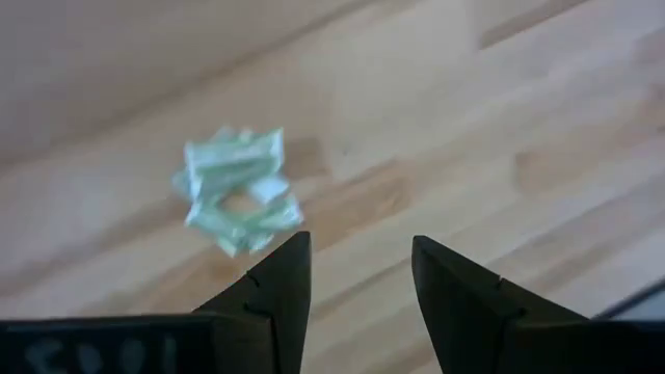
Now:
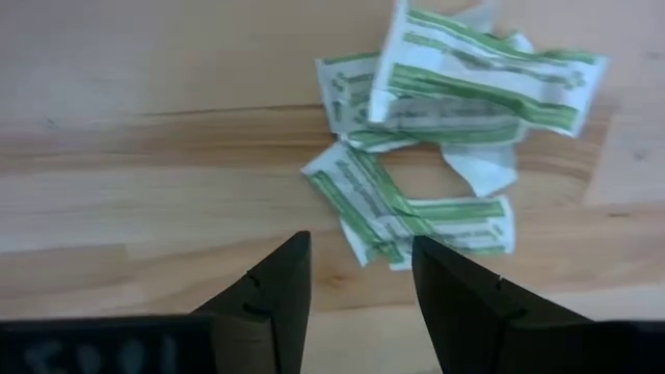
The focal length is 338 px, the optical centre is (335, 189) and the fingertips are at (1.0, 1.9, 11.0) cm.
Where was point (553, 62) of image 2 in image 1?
[261, 139]
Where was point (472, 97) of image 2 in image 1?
[238, 164]
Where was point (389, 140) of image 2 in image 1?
[214, 194]
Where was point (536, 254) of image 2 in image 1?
[323, 218]
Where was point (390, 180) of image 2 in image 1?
[227, 210]
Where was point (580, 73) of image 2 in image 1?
[272, 138]
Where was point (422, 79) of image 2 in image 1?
[212, 166]
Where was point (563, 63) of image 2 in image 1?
[265, 137]
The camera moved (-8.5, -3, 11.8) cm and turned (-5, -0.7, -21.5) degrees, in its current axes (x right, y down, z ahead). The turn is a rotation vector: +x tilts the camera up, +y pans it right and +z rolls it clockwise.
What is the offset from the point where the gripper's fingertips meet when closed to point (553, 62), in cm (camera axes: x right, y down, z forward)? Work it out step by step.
In image 1: (261, 139)
Lens distortion: small
Corrected for the turn = (261, 139) rotated by (5, 0.7, 21.5) degrees = (293, 86)
Parallax in x = 293 - 553 = -260 px
Pixels from centre = 293 - 335 = -42 px
Depth = (focal length * move right - pixels from centre * move ahead) / parallax = (338 * (-8.5) - (-42) * 11.8) / (-260) = (-2873 - (-495.6)) / (-260) = -2377.4 / (-260) = 9.1 cm
Right of the camera = (x - centre x) * depth / focal length = (553 - 335) * 9.1 / 338 = 5.9 cm
Down from the camera = (y - centre y) * depth / focal length = (62 - 189) * 9.1 / 338 = -3.4 cm
From the fingertips = (right, down, depth) - fingertips = (5.9, -3.4, 9.1) - (1.0, 1.9, 11.0) = (4.9, -5.3, -1.9) cm
Would closing now pinch that exact spot? no
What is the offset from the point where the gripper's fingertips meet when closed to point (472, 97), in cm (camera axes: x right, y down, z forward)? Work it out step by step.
In image 1: (238, 164)
Lens distortion: small
Corrected for the turn = (238, 164) rotated by (5, 0.7, 21.5) degrees = (263, 101)
Parallax in x = 263 - 472 = -209 px
Pixels from centre = 263 - 335 = -72 px
Depth = (focal length * move right - pixels from centre * move ahead) / parallax = (338 * (-8.5) - (-72) * 11.8) / (-209) = (-2873 - (-849.6)) / (-209) = -2023.4 / (-209) = 9.7 cm
Right of the camera = (x - centre x) * depth / focal length = (472 - 335) * 9.7 / 338 = 3.9 cm
Down from the camera = (y - centre y) * depth / focal length = (97 - 189) * 9.7 / 338 = -2.6 cm
From the fingertips = (right, down, depth) - fingertips = (3.9, -2.6, 9.7) - (1.0, 1.9, 11.0) = (2.9, -4.5, -1.3) cm
Would closing now pinch that exact spot? no
